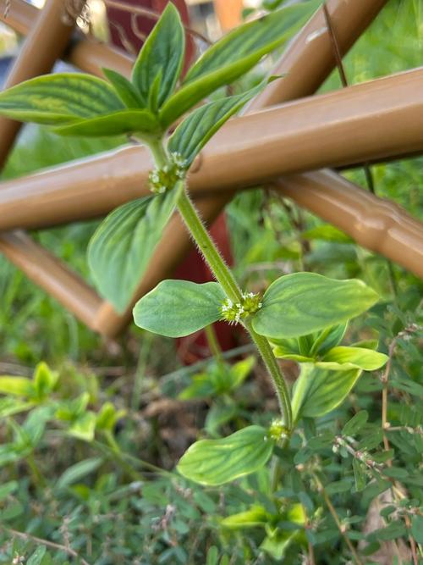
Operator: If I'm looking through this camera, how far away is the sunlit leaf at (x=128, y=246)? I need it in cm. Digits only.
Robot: 27.5
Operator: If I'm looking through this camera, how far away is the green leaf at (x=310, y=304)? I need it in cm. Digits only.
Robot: 29.9
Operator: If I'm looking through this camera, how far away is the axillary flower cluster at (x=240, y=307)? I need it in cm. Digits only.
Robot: 32.0
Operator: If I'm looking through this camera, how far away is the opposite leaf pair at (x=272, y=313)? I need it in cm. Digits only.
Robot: 31.2
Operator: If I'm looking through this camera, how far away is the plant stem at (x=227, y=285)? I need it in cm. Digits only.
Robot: 31.9
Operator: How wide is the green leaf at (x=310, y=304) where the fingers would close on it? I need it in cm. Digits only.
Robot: 1.9
